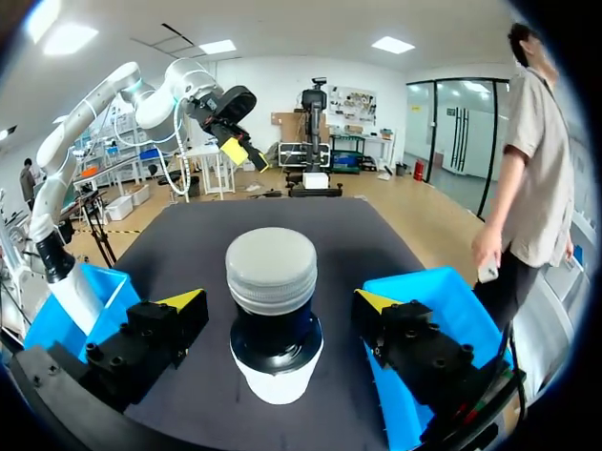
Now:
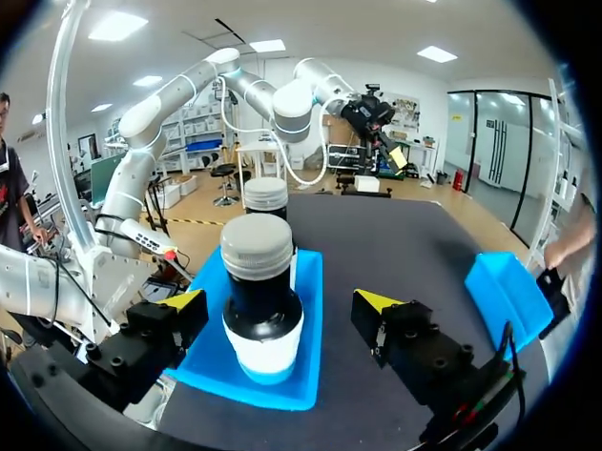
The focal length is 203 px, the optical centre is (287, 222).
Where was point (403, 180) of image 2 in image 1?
[358, 174]
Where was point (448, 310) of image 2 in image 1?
hidden
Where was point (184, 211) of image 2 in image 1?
[135, 221]
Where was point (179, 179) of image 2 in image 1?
[132, 189]
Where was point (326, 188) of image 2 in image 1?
[276, 188]
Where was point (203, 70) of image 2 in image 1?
[102, 90]
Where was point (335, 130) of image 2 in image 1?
[284, 128]
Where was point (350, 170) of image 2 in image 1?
[300, 167]
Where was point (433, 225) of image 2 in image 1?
[340, 227]
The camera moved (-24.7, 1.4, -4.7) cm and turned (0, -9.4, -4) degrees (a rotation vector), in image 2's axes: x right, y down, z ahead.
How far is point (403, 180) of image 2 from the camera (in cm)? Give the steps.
Match in image 1: (358, 174)
Lens distortion: too large to triangulate
Depth by eye ≈ 350.8 cm
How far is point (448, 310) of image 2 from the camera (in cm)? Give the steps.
Match in image 1: hidden, so can't triangulate
Depth by eye ≈ 24.9 cm
